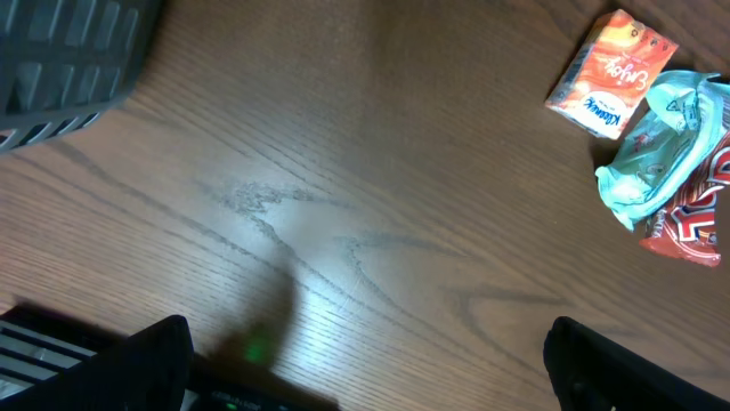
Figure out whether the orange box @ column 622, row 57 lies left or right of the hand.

I'm going with right.

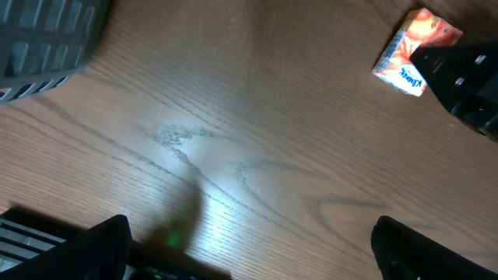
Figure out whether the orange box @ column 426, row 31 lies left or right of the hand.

I'm going with right.

